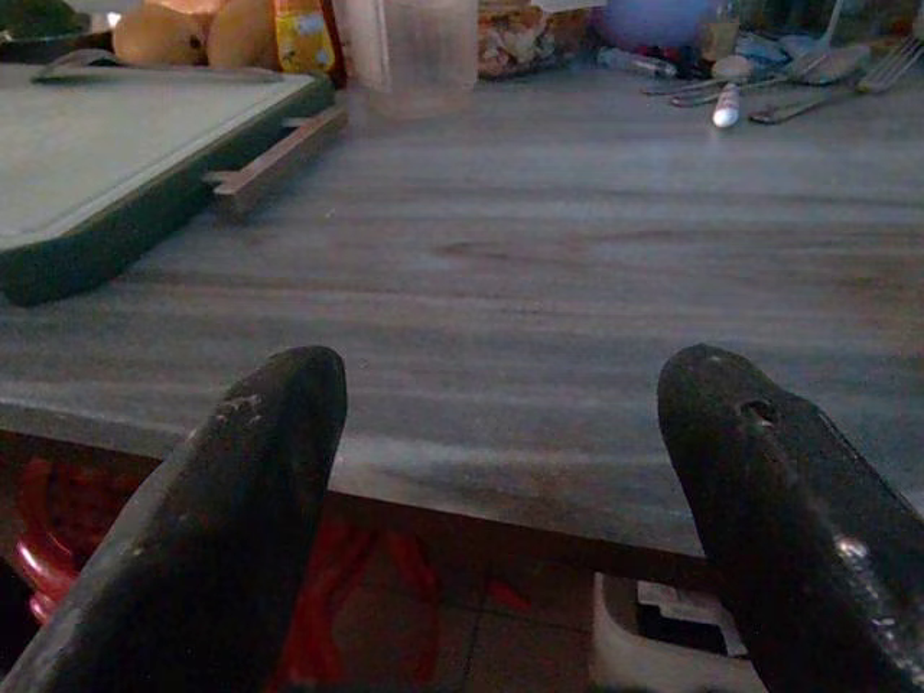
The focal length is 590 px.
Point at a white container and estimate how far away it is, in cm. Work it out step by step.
Location: (415, 46)
Edge pixels: (354, 58), (477, 58)
Size in pixels = 477 - 354 = 123 px
Real size ≈ 8.3 cm
Distance = focal length × real size / size in pixels = 590 × 8.3 / 123 = 39.8 cm
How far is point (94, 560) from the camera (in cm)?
5.8
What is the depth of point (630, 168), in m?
0.310
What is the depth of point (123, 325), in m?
0.202
